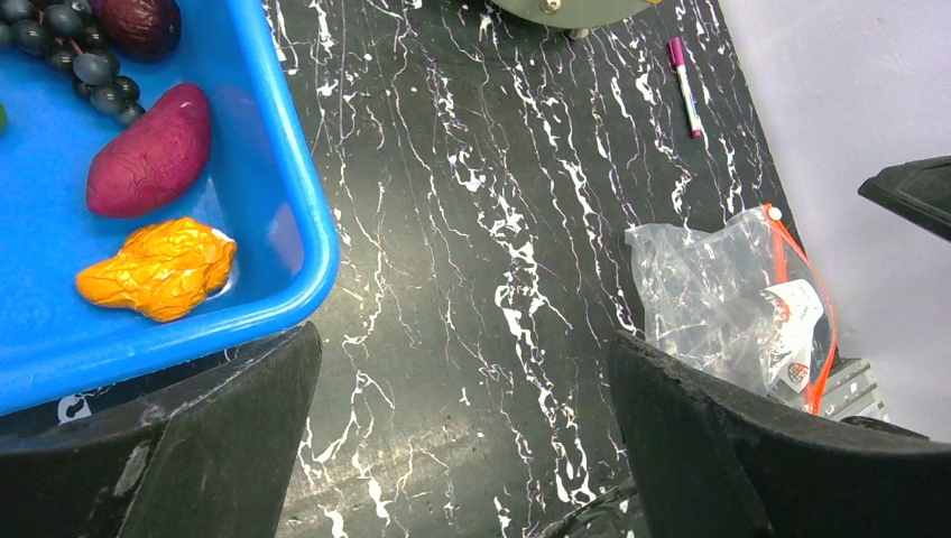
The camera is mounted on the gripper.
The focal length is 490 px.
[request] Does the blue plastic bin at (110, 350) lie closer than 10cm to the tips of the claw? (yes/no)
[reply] no
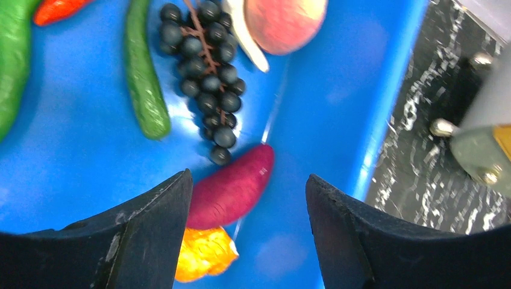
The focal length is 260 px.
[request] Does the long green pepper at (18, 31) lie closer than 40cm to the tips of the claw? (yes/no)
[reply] yes
